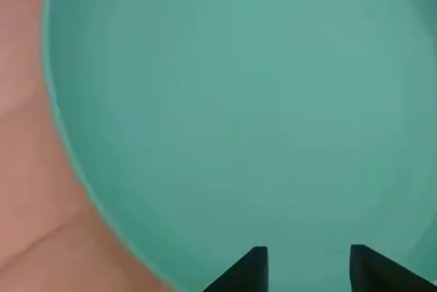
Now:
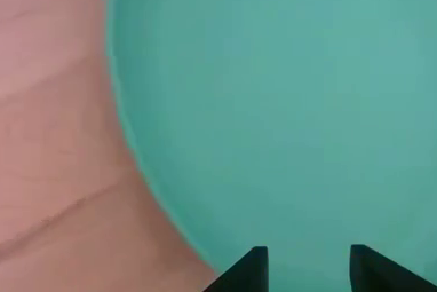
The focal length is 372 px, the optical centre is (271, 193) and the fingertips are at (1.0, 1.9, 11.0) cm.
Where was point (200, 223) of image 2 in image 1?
[162, 247]
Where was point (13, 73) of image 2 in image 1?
out of view
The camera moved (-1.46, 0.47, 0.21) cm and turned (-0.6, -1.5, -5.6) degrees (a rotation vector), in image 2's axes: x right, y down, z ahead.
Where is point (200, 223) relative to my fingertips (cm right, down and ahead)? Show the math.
In image 1: (162, 247)
Lens distortion: small
Without the rotation = (162, 247) rotated by (0.6, 1.5, 5.6) degrees = (168, 232)
Disparity in x = 168 - 200 = -32 px
Pixels from centre = 168 - 271 = -103 px
Depth = (focal length * move right - pixels from centre * move ahead) / disparity = (372 * (-1.46) - (-103) * 0.21) / (-32) = (-543.12 - (-21.63)) / (-32) = -521.49 / (-32) = 16.3 cm
Right of the camera = (x - centre x) * depth / focal length = (200 - 271) * 16.3 / 372 = -3.1 cm
Down from the camera = (y - centre y) * depth / focal length = (223 - 193) * 16.3 / 372 = 1.3 cm
Offset = (right, down, depth) - fingertips = (-3.1, 1.3, 16.3) - (1.0, 1.9, 11.0) = (-4.1, -0.6, 5.3) cm
Is that point where the fingertips would close? no
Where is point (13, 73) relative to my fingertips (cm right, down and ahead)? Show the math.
In image 1: out of view, so can't triangulate
Depth: about 14.5 cm
Right of the camera = (x - centre x) * depth / focal length = (13 - 271) * 14.5 / 372 = -10.1 cm
Down from the camera = (y - centre y) * depth / focal length = (73 - 193) * 14.5 / 372 = -4.7 cm
Offset = (right, down, depth) - fingertips = (-10.1, -4.7, 14.5) - (1.0, 1.9, 11.0) = (-11.1, -6.6, 3.5) cm
Is that point where the fingertips would close? no
